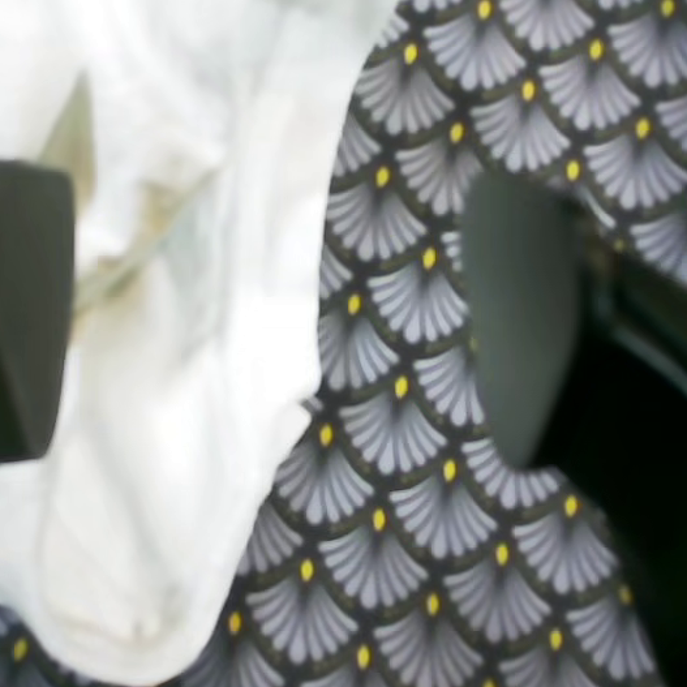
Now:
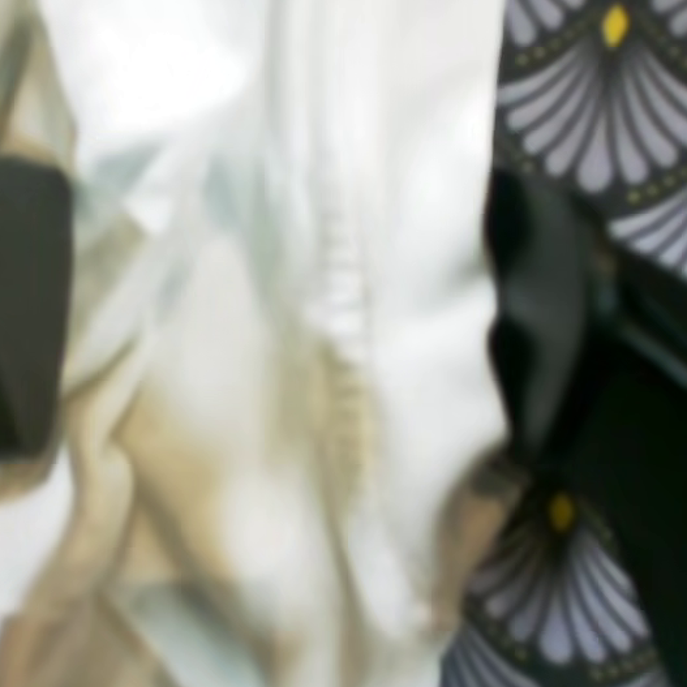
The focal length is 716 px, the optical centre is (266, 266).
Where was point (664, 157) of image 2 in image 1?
[397, 246]
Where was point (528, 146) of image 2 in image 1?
[335, 230]
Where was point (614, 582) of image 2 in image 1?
[349, 474]
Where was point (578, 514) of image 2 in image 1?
[335, 434]
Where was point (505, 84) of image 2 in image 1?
[326, 194]
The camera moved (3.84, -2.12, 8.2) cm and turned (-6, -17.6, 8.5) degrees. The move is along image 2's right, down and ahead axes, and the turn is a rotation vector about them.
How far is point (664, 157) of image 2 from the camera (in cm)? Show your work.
In image 1: (397, 246)
Lens distortion: small
Corrected for the turn = (397, 246) rotated by (6, 17.6, -8.5) degrees = (637, 124)
Shift in y = 124 - 157 = -33 px
Pixels from centre = 124 - 266 = -142 px
Depth = (focal length * move down - pixels from centre * move ahead) / shift = (716 * (-2.12) - (-142) * 8.2) / (-33) = (-1517.92 - (-1164.4)) / (-33) = -353.52 / (-33) = 10.7 cm
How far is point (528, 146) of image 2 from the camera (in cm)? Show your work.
In image 1: (335, 230)
Lens distortion: small
Corrected for the turn = (335, 230) rotated by (6, 17.6, -8.5) degrees = (560, 120)
Shift in x = 560 - 528 = 32 px
Pixels from centre = 560 - 266 = 294 px
Depth = (focal length * move right - pixels from centre * move ahead) / shift = (716 * 3.84 - 294 * 8.2) / 32 = (2749.44 - 2410.8) / 32 = 338.64 / 32 = 10.6 cm
